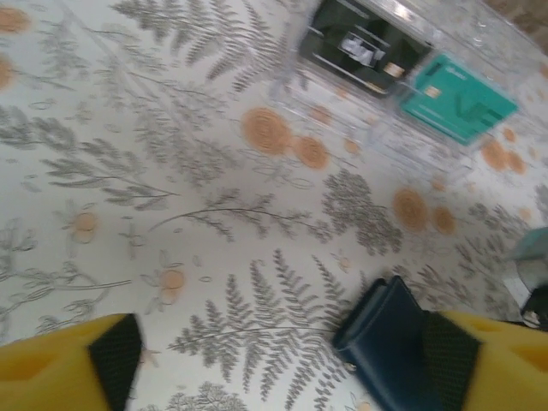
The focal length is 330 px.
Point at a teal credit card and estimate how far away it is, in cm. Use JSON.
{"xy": [455, 100], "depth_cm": 28.1}
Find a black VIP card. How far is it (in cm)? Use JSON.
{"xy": [348, 40], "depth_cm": 24.8}
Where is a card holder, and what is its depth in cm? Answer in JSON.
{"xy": [378, 342], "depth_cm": 21.7}
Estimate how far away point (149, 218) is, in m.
0.20
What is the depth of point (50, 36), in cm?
20.8
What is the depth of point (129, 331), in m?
0.09
